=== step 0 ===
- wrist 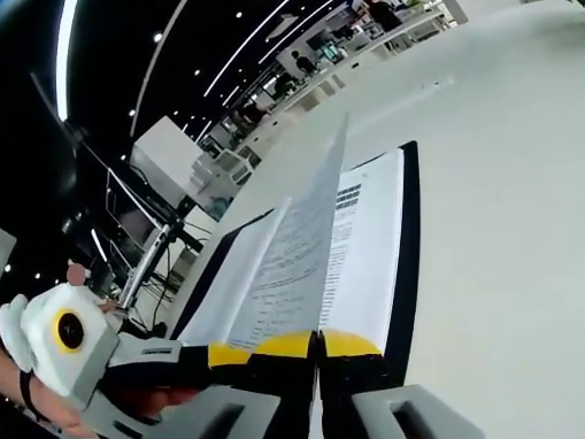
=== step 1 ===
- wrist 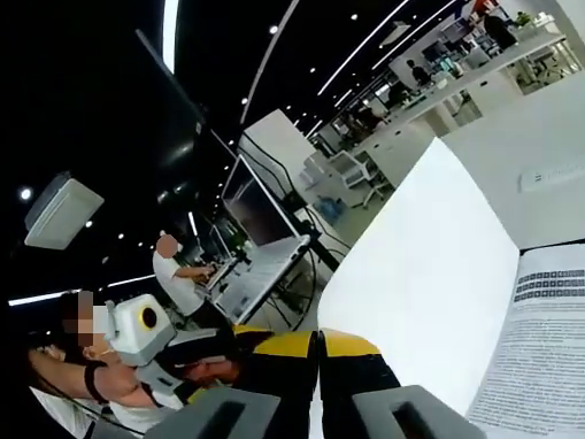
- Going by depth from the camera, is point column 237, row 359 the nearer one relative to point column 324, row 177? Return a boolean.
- True
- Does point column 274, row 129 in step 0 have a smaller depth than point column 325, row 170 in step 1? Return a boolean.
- True
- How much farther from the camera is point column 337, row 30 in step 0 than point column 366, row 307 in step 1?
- 3568 millimetres.
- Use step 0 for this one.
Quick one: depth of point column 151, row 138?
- 3967 millimetres.
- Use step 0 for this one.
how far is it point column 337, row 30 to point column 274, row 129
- 3090 millimetres.
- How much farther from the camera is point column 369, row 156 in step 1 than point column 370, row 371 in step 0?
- 2988 millimetres.
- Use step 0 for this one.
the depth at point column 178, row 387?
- 129 millimetres.
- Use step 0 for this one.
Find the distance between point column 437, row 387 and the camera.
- 83 millimetres.
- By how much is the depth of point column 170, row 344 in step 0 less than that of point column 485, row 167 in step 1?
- 273 millimetres.
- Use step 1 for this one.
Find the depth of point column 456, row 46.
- 2965 millimetres.
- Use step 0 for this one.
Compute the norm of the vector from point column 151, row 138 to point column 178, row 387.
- 4984 millimetres.
